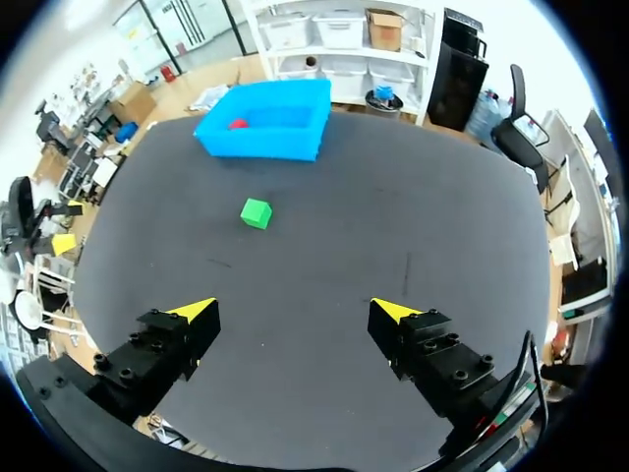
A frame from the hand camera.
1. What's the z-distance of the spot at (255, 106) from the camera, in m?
0.408 m.
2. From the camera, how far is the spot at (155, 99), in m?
2.290 m.
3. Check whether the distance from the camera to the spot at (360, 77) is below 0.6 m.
No.
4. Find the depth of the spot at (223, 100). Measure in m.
0.356 m.
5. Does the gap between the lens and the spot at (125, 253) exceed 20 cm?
Yes.
